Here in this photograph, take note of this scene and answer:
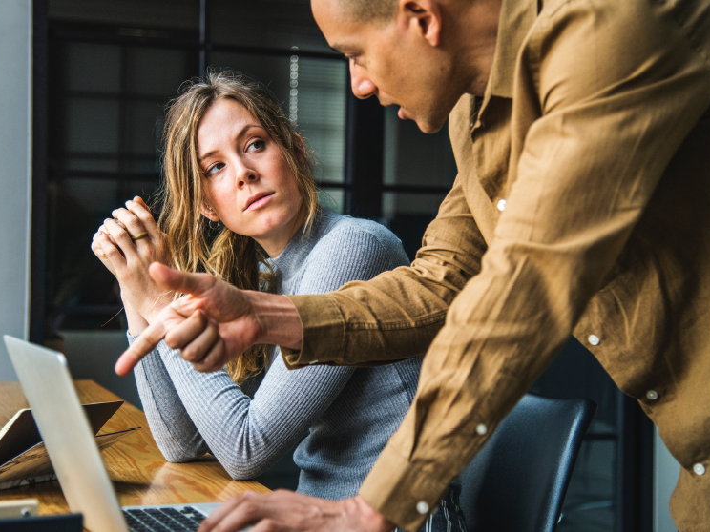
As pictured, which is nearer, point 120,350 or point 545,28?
point 545,28

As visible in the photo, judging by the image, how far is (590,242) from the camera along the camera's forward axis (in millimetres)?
616

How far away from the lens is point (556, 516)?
104 cm

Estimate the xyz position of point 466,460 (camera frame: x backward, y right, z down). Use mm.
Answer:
(-622, 94, 166)

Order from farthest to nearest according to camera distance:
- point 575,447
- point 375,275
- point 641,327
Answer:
point 375,275, point 575,447, point 641,327

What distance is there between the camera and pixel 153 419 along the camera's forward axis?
1.30 metres

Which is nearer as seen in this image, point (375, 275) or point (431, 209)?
point (375, 275)

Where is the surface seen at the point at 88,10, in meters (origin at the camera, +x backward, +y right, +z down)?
(-2.82, -1.04, -0.99)

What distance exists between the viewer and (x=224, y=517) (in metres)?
0.64

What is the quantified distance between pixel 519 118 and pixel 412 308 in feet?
1.04

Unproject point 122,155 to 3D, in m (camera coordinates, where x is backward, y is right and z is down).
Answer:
(-2.90, -0.93, -0.44)

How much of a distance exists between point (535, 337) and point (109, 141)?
102 inches

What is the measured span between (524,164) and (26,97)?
2.72 meters

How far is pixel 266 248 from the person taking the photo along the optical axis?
155 centimetres

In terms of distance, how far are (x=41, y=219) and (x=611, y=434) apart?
2.37 m

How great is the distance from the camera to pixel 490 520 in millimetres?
1189

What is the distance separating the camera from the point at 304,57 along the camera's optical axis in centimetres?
307

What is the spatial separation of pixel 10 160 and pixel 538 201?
8.99 ft

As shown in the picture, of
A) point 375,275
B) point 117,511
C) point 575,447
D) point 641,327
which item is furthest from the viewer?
point 375,275

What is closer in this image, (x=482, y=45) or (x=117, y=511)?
(x=117, y=511)

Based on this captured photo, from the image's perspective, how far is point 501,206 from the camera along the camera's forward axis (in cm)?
89

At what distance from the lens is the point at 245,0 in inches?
118

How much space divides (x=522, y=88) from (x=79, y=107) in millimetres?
2490
